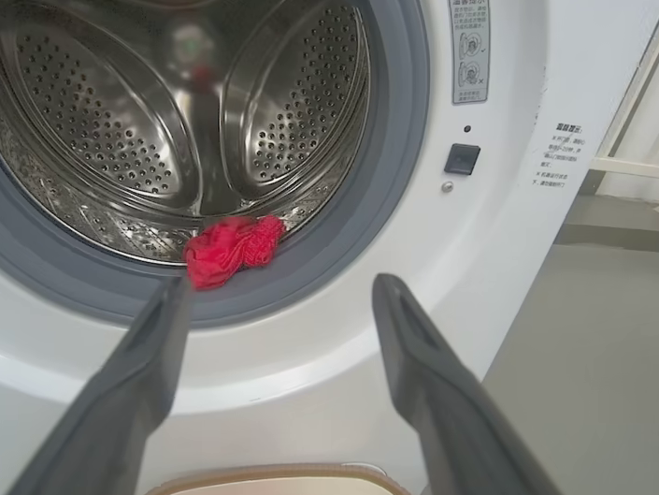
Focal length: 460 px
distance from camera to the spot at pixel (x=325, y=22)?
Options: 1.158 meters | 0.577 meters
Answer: 0.577 meters
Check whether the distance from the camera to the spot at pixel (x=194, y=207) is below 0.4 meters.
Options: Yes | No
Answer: No
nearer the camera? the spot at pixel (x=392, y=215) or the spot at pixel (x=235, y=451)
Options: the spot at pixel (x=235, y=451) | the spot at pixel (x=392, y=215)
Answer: the spot at pixel (x=392, y=215)
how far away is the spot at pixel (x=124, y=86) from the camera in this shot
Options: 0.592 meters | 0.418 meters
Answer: 0.592 meters
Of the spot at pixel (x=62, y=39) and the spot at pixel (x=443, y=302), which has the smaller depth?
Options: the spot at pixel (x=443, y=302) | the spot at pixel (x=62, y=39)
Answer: the spot at pixel (x=443, y=302)
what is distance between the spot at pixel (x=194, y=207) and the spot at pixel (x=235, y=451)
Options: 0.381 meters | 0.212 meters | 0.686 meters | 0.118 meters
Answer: 0.381 meters
